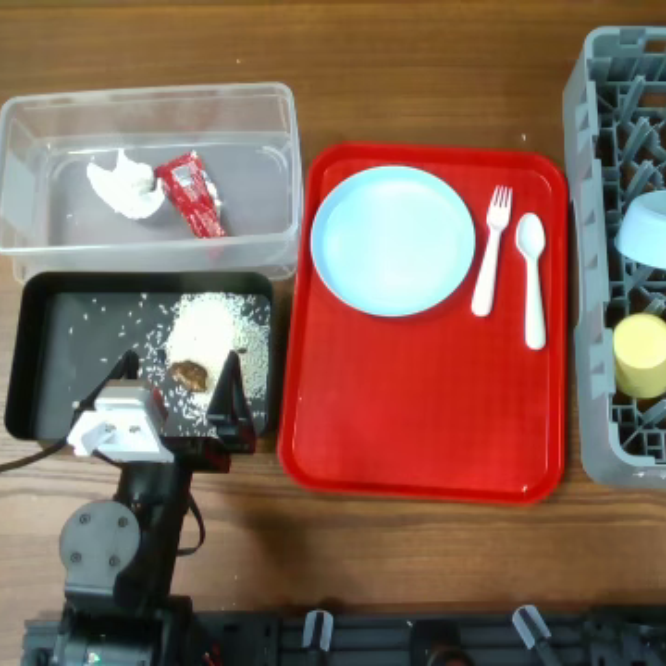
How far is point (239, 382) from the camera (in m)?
0.741
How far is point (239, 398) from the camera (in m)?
0.739
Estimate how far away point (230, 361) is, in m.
0.730
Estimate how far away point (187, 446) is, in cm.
68.0
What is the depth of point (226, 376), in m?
0.717
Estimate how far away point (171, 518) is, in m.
0.677
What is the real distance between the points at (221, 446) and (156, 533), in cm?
11.0
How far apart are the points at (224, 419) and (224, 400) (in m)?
0.020
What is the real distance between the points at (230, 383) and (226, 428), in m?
0.038
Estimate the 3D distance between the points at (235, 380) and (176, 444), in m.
0.085
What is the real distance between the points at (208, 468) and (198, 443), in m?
0.050
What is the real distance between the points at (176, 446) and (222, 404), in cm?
5.0
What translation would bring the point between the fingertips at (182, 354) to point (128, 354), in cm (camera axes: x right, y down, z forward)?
-4.8, 0.0, 0.1
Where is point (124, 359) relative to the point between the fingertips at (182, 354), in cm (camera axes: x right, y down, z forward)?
-4.9, 0.5, -0.6
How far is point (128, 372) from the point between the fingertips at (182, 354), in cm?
5.3
